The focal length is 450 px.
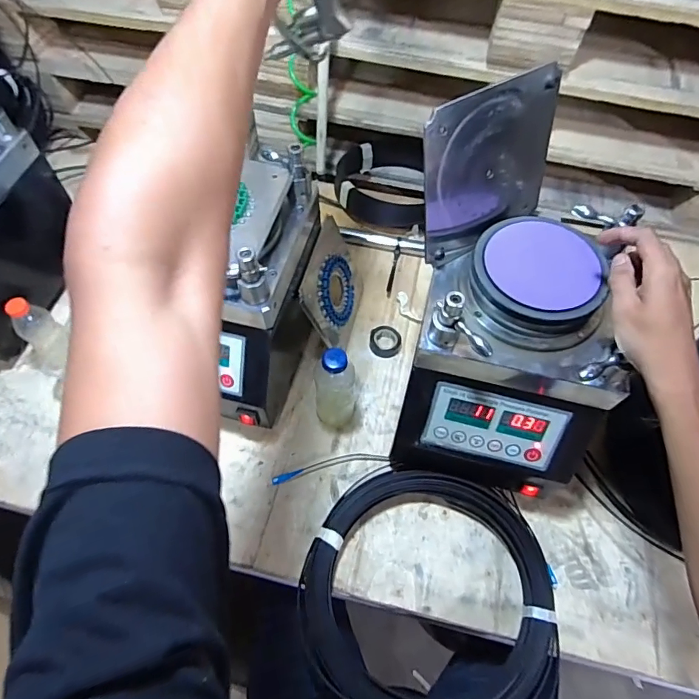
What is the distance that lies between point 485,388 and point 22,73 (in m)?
1.119

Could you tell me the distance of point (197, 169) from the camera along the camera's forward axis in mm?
231

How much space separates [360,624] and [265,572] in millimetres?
789

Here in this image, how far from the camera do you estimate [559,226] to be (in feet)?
1.785

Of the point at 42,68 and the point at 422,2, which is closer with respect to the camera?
the point at 422,2

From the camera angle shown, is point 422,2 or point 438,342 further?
point 422,2

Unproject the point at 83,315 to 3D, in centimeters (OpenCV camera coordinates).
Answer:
(-11.3, -1.4, 19.0)

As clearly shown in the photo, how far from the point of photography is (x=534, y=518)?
63.1 centimetres

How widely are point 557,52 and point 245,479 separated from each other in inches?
33.38

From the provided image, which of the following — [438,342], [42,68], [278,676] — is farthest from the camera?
[42,68]

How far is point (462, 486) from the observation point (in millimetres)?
610

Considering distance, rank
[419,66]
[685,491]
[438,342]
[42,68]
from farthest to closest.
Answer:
[42,68] > [419,66] > [438,342] > [685,491]

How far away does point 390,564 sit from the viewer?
0.594 m

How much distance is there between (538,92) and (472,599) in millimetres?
596

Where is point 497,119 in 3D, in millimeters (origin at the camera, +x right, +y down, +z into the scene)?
(149, -232, 477)

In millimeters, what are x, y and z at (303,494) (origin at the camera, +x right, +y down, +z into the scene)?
(-68, 210, 639)

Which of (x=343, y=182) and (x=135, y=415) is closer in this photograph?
(x=135, y=415)

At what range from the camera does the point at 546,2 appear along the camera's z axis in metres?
0.738

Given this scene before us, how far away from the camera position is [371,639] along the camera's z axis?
3.925 ft

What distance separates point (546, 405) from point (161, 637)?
47.6cm

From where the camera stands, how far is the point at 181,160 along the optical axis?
0.735ft

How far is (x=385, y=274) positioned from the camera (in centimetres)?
84.8

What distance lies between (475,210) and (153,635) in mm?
506
